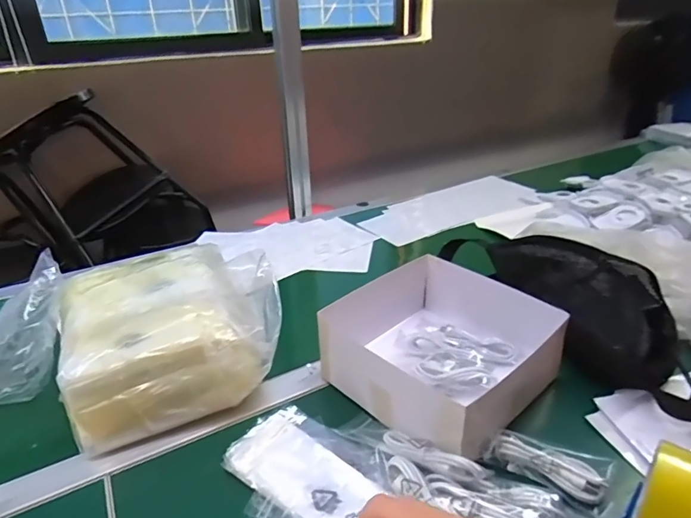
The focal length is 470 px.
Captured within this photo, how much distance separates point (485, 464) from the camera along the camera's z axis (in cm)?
43.5

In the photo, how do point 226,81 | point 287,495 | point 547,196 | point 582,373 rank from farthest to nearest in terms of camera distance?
point 226,81 → point 547,196 → point 582,373 → point 287,495

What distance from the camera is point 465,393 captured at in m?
0.527

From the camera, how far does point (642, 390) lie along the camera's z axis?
512 mm

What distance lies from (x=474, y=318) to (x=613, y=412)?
18.4 cm

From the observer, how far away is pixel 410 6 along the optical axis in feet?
6.780

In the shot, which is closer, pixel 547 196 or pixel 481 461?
pixel 481 461

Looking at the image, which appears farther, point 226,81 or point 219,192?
point 219,192

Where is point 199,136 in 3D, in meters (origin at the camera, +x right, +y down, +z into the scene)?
(-0.632, -0.532, 2.030)

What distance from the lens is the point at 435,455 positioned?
429 mm

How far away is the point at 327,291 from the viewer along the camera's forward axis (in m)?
0.818

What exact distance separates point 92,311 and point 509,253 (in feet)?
1.806

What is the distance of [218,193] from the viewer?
2.170m

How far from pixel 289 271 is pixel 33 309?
373 millimetres

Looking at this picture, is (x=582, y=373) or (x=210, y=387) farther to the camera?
(x=582, y=373)

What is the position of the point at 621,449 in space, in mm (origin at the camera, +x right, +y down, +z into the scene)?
(276, 191, 470)

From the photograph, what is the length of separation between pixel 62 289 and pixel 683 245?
2.769 feet

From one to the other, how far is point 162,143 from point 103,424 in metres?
1.782

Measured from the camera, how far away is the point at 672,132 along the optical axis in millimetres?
1452

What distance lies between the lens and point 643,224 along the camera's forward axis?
77.8cm

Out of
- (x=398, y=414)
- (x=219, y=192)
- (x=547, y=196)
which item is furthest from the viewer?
(x=219, y=192)

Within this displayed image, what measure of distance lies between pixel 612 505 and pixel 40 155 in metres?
1.837

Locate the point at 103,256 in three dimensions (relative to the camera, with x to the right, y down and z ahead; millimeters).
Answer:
(-788, -9, 1531)
